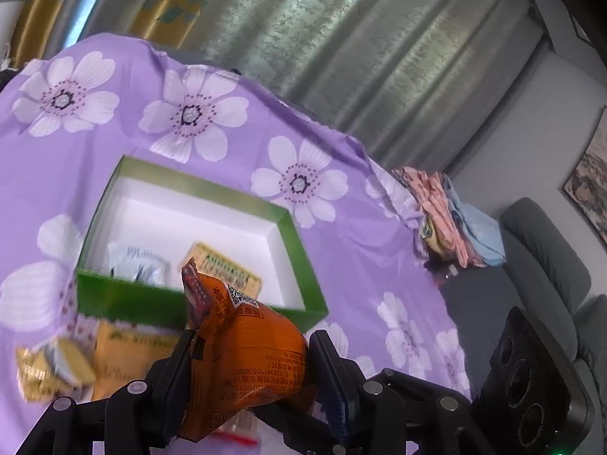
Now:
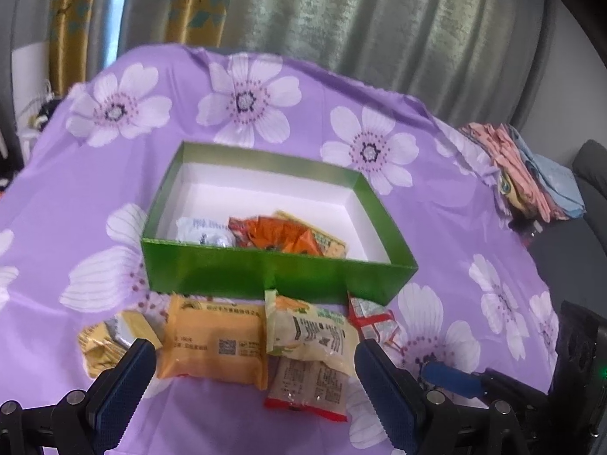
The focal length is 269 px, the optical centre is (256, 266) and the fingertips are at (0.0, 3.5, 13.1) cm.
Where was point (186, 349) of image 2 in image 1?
[116, 378]
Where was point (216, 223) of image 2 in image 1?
[149, 253]
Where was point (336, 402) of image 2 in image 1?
[248, 429]
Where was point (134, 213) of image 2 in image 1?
[65, 225]
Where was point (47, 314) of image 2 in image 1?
out of view
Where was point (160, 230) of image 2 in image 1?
[93, 255]
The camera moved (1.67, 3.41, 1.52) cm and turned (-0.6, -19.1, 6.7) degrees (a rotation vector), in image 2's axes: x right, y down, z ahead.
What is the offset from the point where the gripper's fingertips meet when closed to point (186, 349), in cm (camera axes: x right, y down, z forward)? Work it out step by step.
Match in image 1: (116, 378)
Lens distortion: too large to triangulate
Estimated depth ≈ 18.8 cm
Right of the camera ≈ -5.2 cm
Down from the camera ≈ 6.2 cm
Offset = (right, down, depth) − fingertips = (-5.2, 6.2, 18.8) − (0.0, 3.5, 13.1) = (-5.2, 2.7, 5.7) cm
Between the fingers? no
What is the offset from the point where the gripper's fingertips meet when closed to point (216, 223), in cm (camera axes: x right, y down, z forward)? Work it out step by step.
Match in image 1: (149, 253)
Lens distortion: small
With the camera's turn undone = (149, 253) rotated by (0.6, 19.1, -6.7) degrees = (243, 258)
Disparity in y = 258 − 223 = 35 px
Pixels from centre = 258 − 266 = -8 px
Depth = (focal length × move down − pixels from centre × move ahead) ÷ disparity = (269 × 3.41 − (-8) × 1.52) ÷ 35 = (917.29 − (-12.16)) ÷ 35 = 929.45 ÷ 35 = 26.6 cm
Right of the camera = (x − centre x) × depth ÷ focal length = (216 − 256) × 26.6 ÷ 269 = -4.0 cm
Down from the camera = (y − centre y) × depth ÷ focal length = (223 − 266) × 26.6 ÷ 269 = -4.3 cm
Offset = (right, down, depth) − fingertips = (-4.0, -4.3, 26.6) − (0.0, 3.5, 13.1) = (-4.0, -7.8, 13.5) cm
Between the fingers? no
